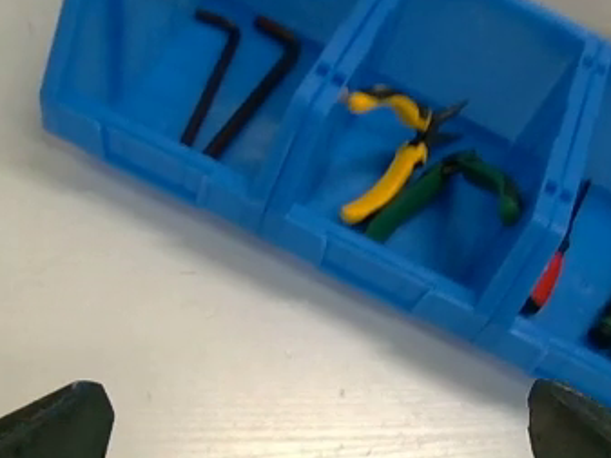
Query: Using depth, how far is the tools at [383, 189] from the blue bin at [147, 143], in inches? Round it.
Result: 7 inches
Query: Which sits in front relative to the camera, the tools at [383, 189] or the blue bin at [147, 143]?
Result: The blue bin
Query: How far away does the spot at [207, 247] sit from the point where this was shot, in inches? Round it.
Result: 19 inches
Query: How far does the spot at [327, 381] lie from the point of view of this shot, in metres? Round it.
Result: 0.44 metres
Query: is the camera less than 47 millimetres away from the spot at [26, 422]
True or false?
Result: False
